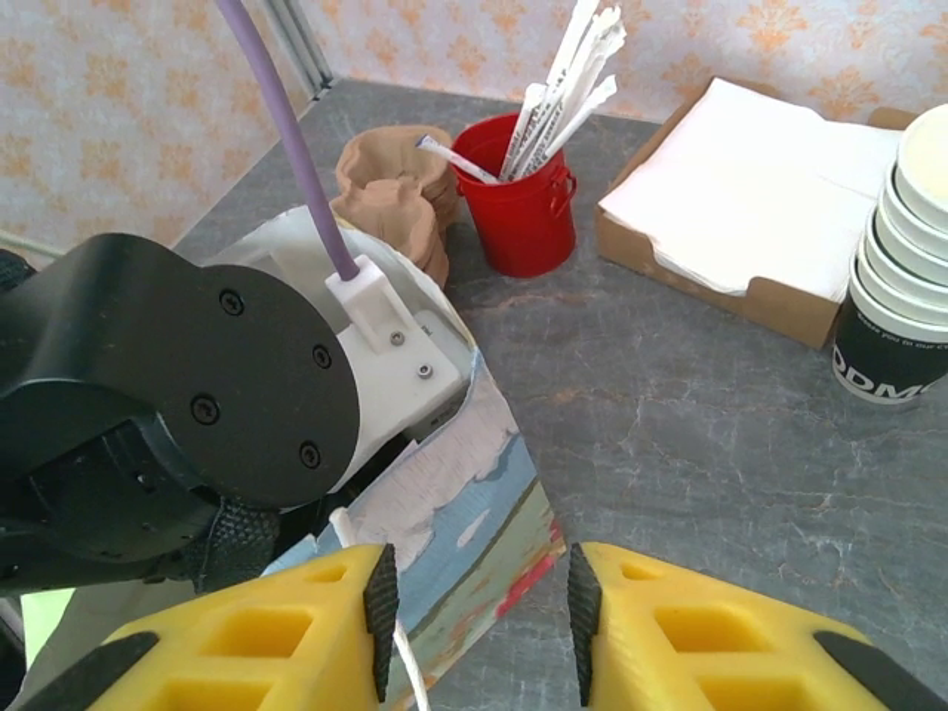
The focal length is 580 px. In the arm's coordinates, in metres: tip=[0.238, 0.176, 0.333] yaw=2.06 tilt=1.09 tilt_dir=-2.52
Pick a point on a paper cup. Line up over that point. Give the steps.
Paper cup: pixel (923, 147)
Going straight down, the gripper lands at: (615, 707)
Offset right in the image: about 0.192 m
Offset up in the image: about 0.220 m
Image right, in the arm's axes = (cos(yaw), sin(yaw)) = (cos(2.06), sin(2.06)) = (-0.470, 0.883)
Image up, in the arm's axes = (-sin(yaw), cos(yaw)) = (-0.883, -0.470)
Move = offset right * image right + offset up * image up = 0.192 * (-0.470, 0.883) + 0.220 * (-0.883, -0.470) = (-0.285, 0.066) m
Target = tip + move = (0.238, 0.176) + (-0.285, 0.066) = (-0.047, 0.242) m
Distance to move = sqrt((-0.285)^2 + 0.066^2) = 0.293 m
Lined up to begin with (within 0.02 m)? 0.293 >= 0.02, so no
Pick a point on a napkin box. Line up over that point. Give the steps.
Napkin box: pixel (791, 311)
Going straight down, the gripper lands at: (615, 707)
Offset right in the image: about 0.164 m
Offset up in the image: about 0.246 m
Image right, in the arm's axes = (cos(yaw), sin(yaw)) = (cos(2.06), sin(2.06)) = (-0.470, 0.883)
Image up, in the arm's axes = (-sin(yaw), cos(yaw)) = (-0.883, -0.470)
Move = offset right * image right + offset up * image up = 0.164 * (-0.470, 0.883) + 0.246 * (-0.883, -0.470) = (-0.294, 0.029) m
Target = tip + move = (0.238, 0.176) + (-0.294, 0.029) = (-0.056, 0.205) m
Distance to move = sqrt((-0.294)^2 + 0.029^2) = 0.295 m
Lined up to begin with (within 0.02 m)? 0.295 >= 0.02, so no
